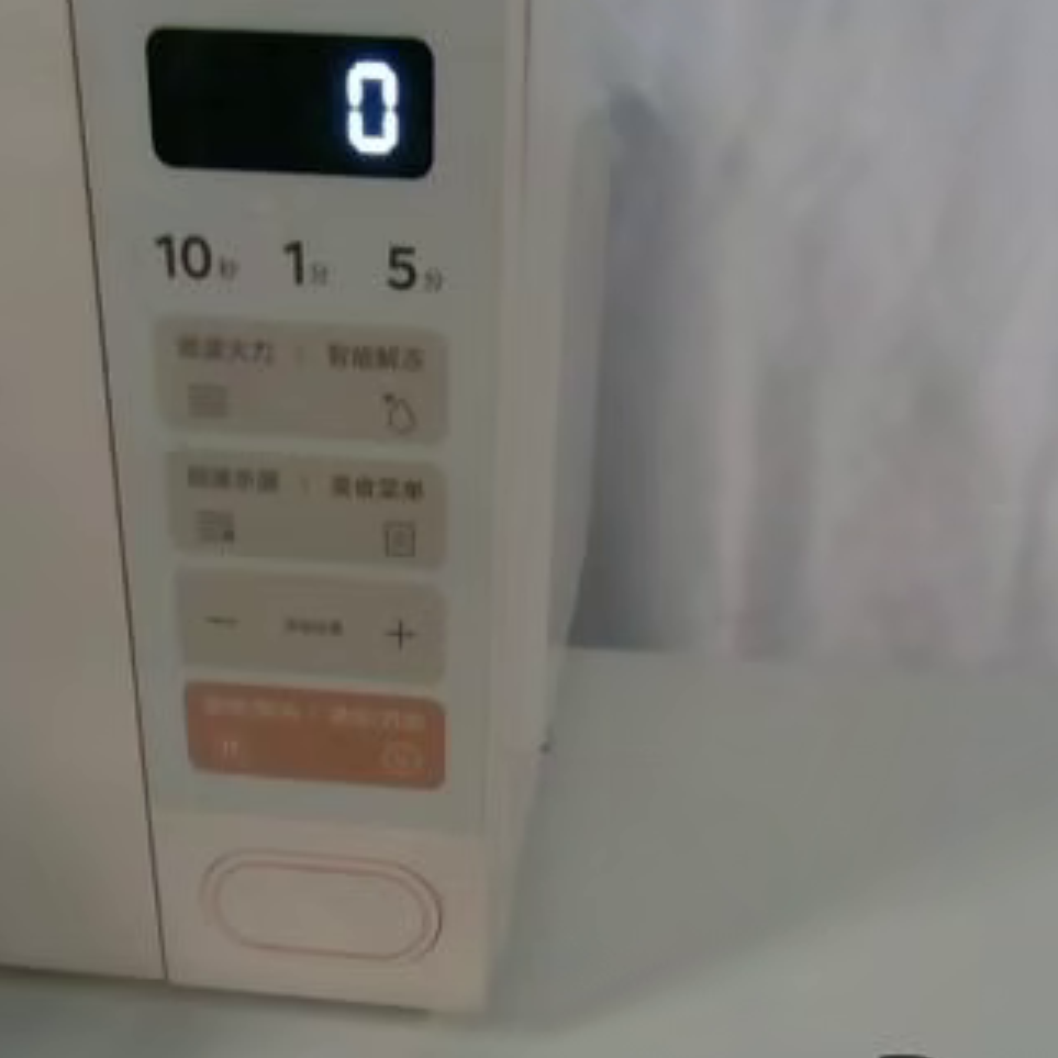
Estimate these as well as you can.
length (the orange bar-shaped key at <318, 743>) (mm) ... 57
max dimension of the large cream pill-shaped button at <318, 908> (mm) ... 57
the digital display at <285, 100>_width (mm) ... 24
